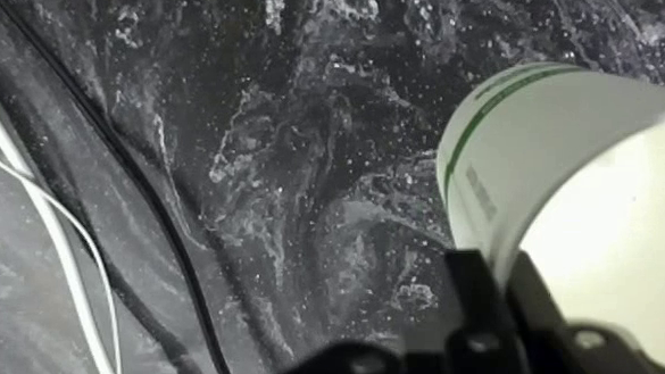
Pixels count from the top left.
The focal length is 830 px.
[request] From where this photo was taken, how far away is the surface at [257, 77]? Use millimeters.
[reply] around 402 mm
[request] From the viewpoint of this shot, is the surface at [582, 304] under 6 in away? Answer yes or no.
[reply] no
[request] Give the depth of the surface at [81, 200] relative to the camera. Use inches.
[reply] around 19.5 in
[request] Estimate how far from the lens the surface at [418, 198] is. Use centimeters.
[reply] around 39.4 cm
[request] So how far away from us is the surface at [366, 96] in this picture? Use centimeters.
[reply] around 38.1 cm
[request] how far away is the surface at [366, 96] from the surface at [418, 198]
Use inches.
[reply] around 2.2 in
